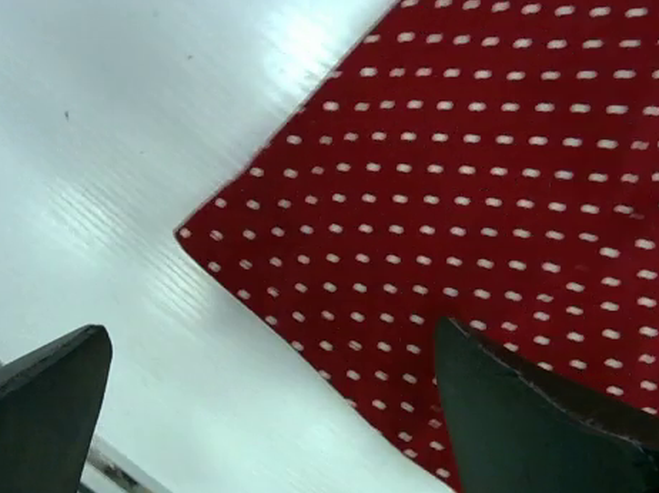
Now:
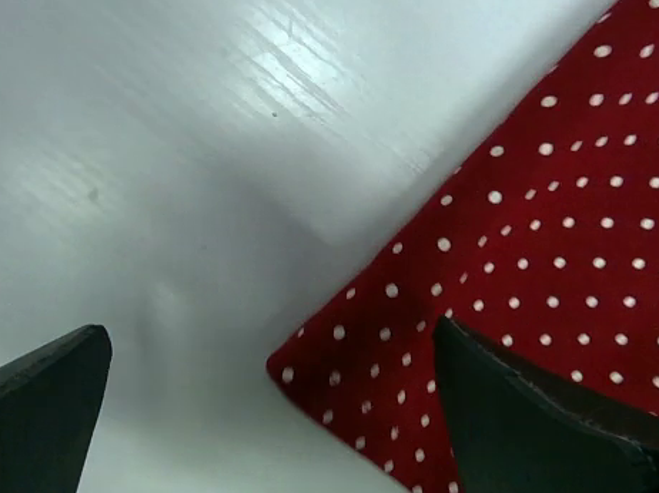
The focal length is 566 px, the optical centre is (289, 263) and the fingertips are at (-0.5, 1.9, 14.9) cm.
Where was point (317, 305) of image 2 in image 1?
[195, 207]
